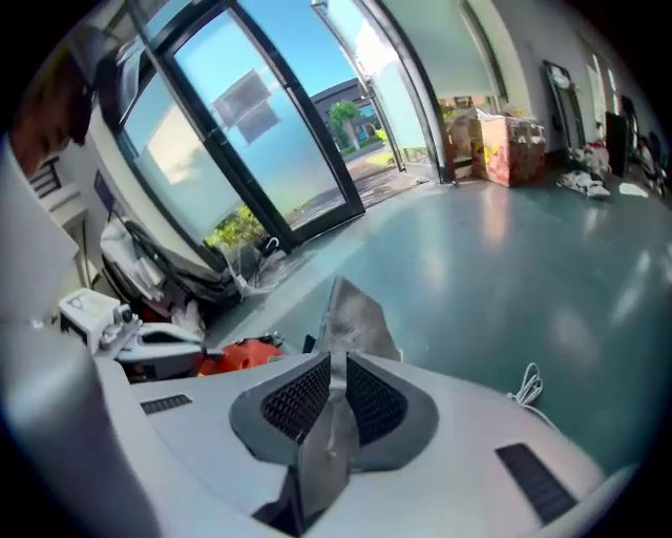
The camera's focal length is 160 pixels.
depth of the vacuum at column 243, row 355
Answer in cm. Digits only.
18.7
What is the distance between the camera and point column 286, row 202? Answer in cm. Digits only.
127.8
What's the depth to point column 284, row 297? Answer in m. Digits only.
1.025
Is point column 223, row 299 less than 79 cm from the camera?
nope
